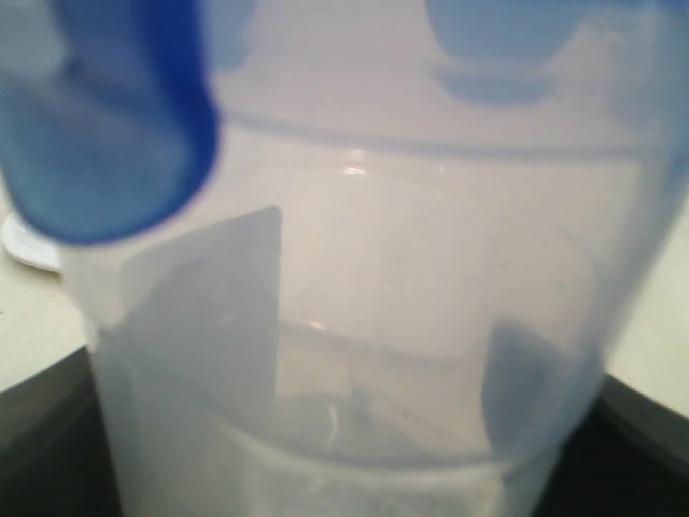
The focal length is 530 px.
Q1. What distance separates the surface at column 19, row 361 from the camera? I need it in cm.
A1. 23.2 cm.

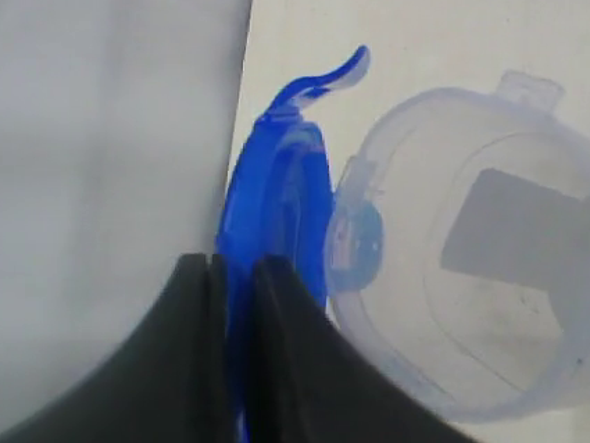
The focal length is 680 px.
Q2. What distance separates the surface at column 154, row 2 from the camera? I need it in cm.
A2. 50.6 cm.

